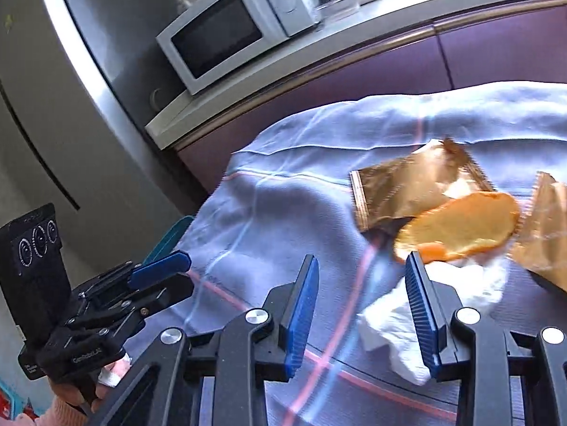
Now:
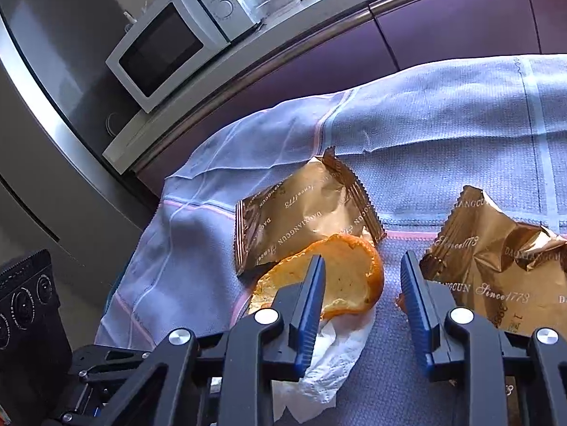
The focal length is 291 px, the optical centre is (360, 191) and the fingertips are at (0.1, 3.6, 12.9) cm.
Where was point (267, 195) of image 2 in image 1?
[394, 166]
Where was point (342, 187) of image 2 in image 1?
[458, 165]
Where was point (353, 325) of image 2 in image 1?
[497, 254]
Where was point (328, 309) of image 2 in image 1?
[469, 248]
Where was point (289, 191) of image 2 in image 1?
[419, 163]
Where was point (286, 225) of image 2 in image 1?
[420, 188]
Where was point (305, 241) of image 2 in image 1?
[440, 200]
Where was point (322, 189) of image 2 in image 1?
[445, 165]
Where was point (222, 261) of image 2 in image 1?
[338, 221]
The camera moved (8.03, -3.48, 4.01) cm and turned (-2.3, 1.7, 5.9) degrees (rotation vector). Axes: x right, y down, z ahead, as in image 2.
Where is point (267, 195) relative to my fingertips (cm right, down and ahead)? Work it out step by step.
In image 1: (394, 166)
Lens distortion: small
Without the rotation = (394, 166) rotated by (2.3, -1.7, -5.9) degrees = (382, 151)
Parallax in x = 382 - 267 = 115 px
Pixels from centre = 382 - 360 = 22 px
Depth = (focal length * move right - pixels from centre * move ahead) / parallax = (291 * 8.03 - 22 * 4.01) / 115 = (2336.73 - 88.22) / 115 = 2248.51 / 115 = 19.6 cm
Right of the camera ~ -6.5 cm
Down from the camera ~ 0.3 cm
From the fingertips = (right, down, depth) - fingertips = (-6.5, 0.3, 19.6) - (0.1, 3.6, 12.9) = (-6.6, -3.3, 6.7) cm
Between the fingers? no
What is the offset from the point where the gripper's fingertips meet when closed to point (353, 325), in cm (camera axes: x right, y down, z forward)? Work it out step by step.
In image 1: (497, 254)
Lens distortion: too large to triangulate
Estimated depth ~ 11.6 cm
Right of the camera ~ -0.3 cm
Down from the camera ~ 5.8 cm
From the fingertips = (right, down, depth) - fingertips = (-0.3, 5.8, 11.6) - (0.1, 3.6, 12.9) = (-0.4, 2.2, -1.3) cm
Between the fingers? maybe
